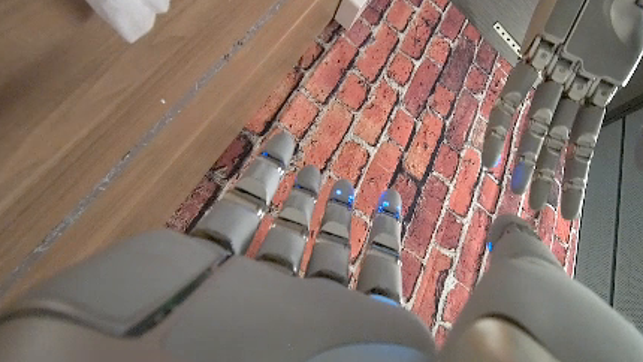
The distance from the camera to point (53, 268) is 32 centimetres.
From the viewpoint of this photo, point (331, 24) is 81 centimetres away.
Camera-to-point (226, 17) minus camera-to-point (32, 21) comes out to 16 centimetres.
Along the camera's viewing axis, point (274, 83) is 67 centimetres out.
